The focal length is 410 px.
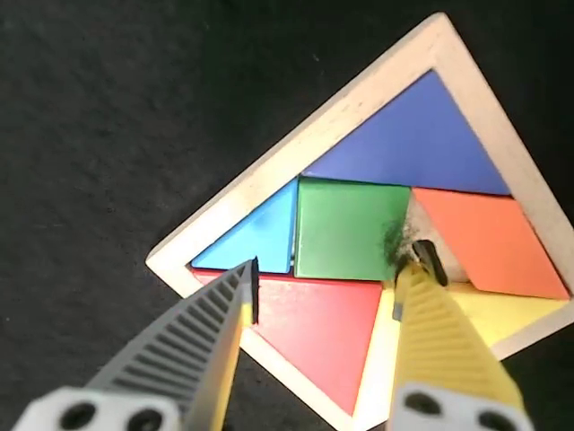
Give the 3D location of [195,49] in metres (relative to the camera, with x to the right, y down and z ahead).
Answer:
(-0.022, -0.043, 0.111)

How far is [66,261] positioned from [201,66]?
8.4 centimetres

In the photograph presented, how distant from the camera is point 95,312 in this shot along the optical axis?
15.4 centimetres

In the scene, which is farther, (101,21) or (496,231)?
(496,231)

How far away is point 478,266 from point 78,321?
0.15 m

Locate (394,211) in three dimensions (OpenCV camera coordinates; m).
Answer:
(0.036, 0.000, 0.127)

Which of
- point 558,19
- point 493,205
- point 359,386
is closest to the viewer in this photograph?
point 558,19

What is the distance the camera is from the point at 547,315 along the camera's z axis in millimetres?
147

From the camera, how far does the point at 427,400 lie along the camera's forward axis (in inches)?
2.93

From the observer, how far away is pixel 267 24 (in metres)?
0.11

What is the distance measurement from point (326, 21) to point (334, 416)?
15.0 centimetres

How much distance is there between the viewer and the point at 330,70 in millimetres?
113

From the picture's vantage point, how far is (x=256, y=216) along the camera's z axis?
13.0 cm

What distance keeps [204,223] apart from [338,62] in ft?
0.20

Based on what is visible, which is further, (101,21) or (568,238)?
(568,238)

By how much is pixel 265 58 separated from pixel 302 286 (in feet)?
0.24

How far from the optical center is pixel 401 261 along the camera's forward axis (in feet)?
0.45

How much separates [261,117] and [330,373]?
10.2cm

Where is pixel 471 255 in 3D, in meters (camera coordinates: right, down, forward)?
(0.063, 0.015, 0.133)

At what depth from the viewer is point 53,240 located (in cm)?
14.0

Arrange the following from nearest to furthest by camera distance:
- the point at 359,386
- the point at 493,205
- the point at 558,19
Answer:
the point at 558,19 → the point at 493,205 → the point at 359,386

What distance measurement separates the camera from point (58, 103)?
118mm
